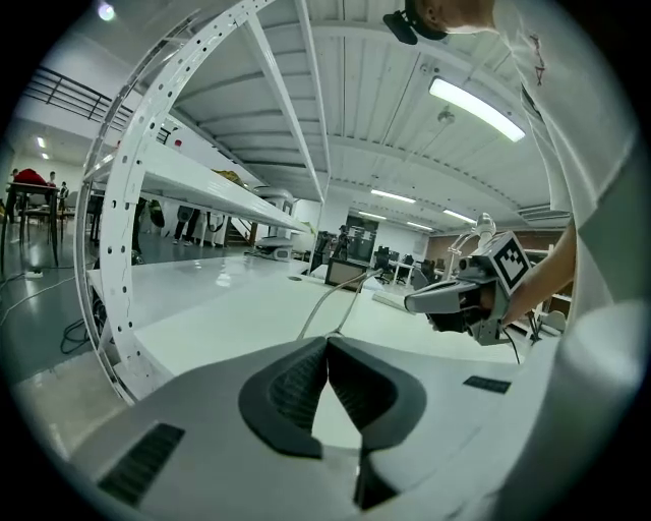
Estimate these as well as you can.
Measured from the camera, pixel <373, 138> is 228 cm away.
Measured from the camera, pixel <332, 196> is 462 cm away.
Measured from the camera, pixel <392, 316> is 41 cm away.
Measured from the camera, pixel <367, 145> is 239 cm away.
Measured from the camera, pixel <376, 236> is 484 cm away.
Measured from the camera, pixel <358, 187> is 437 cm away.
